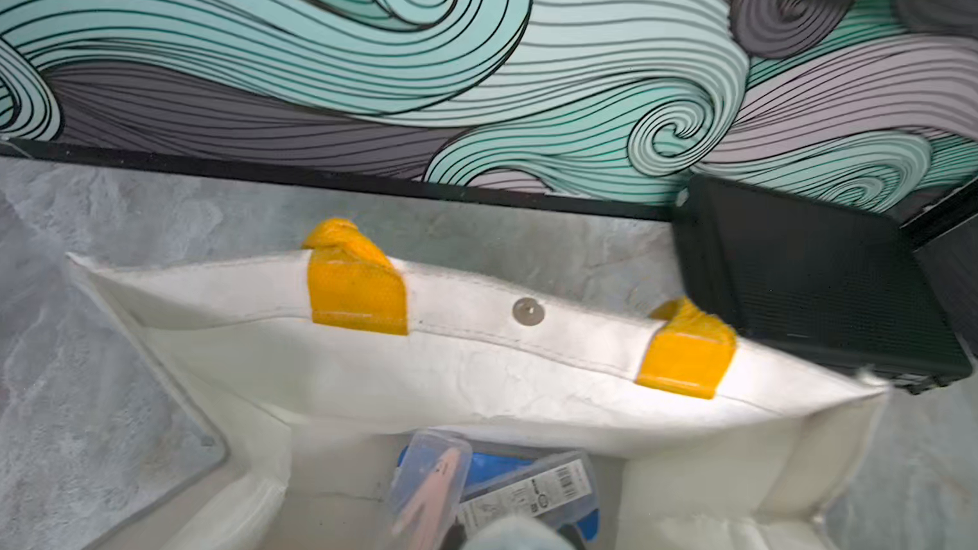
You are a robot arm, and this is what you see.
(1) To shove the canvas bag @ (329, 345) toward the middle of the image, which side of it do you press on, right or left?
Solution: left
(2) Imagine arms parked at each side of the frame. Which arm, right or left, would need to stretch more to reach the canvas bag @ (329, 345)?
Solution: right
